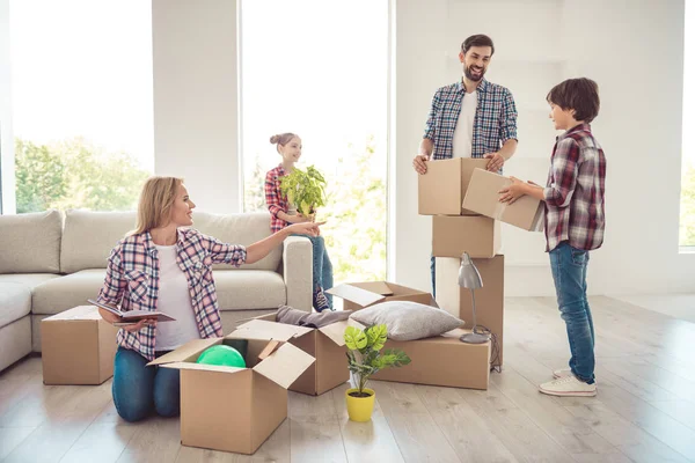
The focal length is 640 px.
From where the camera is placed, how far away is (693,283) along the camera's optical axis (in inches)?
215

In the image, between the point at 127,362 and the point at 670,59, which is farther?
the point at 670,59

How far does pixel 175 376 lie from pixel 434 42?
3665mm

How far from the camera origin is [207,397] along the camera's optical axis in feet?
7.18

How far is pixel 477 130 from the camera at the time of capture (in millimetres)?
3439

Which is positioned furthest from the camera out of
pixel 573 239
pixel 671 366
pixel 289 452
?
pixel 671 366

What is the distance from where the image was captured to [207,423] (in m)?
2.21

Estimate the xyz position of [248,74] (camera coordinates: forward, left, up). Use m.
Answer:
(5.27, 0.82, 1.30)

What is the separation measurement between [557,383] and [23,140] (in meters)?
4.40

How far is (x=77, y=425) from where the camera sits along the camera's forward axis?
2445mm

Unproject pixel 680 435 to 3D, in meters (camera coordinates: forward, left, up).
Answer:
(2.35, -1.23, -0.75)

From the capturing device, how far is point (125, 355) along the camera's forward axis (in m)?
2.52

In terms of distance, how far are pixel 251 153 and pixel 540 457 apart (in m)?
3.72

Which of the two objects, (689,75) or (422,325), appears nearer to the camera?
(422,325)

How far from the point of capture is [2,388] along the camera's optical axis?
2.91 metres

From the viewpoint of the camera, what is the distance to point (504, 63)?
17.4 ft

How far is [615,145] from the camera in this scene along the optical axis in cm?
532

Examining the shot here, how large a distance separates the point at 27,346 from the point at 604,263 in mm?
4357

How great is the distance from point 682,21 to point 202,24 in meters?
3.95

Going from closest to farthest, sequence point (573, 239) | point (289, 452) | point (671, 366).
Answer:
1. point (289, 452)
2. point (573, 239)
3. point (671, 366)

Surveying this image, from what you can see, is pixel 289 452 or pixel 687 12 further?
pixel 687 12

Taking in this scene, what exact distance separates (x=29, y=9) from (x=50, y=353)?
3.33m

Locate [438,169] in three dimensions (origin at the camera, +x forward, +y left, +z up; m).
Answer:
(3.11, -0.44, 0.30)
